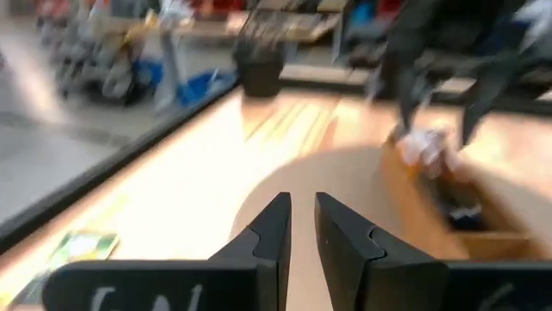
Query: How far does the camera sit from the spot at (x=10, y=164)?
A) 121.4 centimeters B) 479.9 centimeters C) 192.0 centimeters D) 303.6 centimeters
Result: C)
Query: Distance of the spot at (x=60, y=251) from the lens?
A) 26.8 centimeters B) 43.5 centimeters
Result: A)
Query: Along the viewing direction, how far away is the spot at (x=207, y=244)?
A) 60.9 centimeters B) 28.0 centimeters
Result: B)
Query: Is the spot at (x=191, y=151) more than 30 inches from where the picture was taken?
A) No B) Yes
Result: A)
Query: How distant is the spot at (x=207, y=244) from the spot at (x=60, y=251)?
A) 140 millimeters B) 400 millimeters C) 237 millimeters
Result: A)
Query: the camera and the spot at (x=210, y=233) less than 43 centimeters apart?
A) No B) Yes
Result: B)
